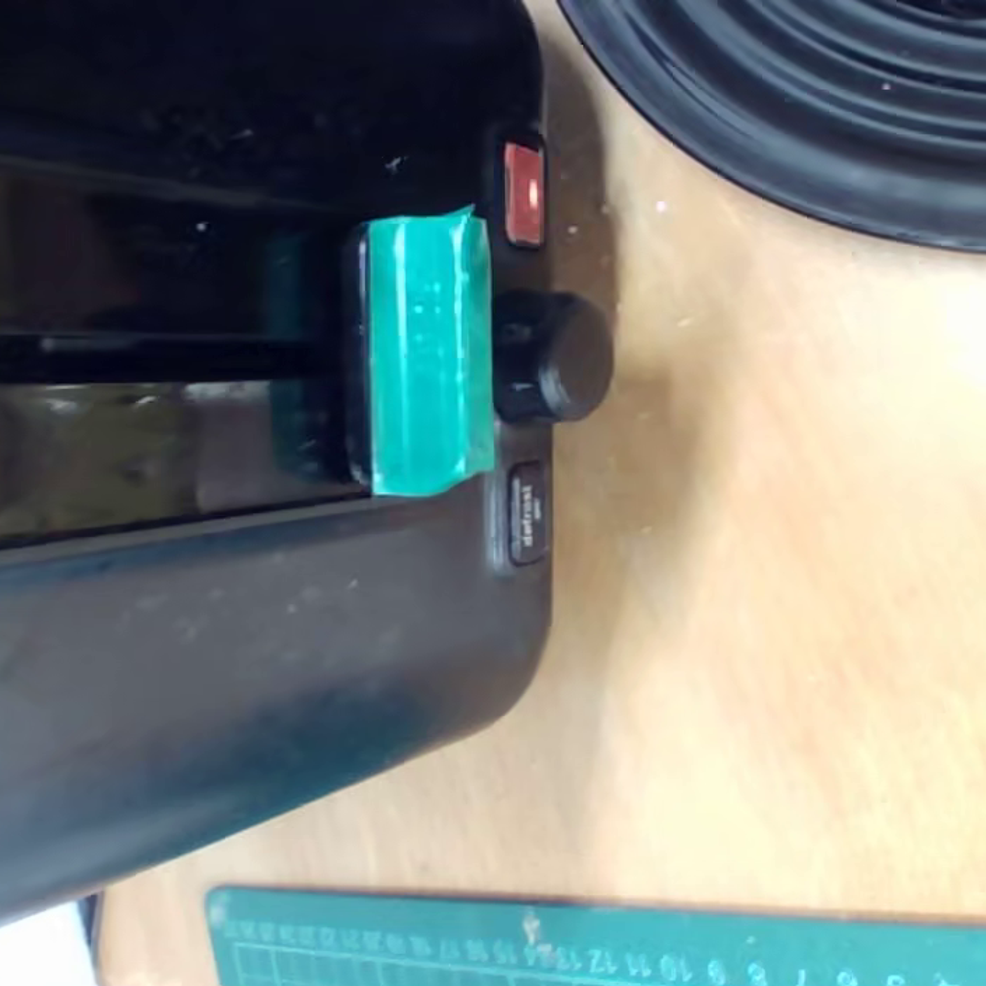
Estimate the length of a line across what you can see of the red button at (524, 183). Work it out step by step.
True size ~ 2.8 cm
Endpoints: (524, 146), (524, 246)
Size in the image = 246 - 146 = 100 px
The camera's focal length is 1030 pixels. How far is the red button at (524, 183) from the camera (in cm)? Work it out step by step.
Distance from the camera = focal length * true size / size in the image = 1030 * 2.8 / 100 = 28.8 cm
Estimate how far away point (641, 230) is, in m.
0.332
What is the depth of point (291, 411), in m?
0.241
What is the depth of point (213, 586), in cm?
22.7
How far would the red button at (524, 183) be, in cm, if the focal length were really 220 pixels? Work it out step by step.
Distance from the camera = focal length * true size / size in the image = 220 * 2.8 / 100 = 6.2 cm
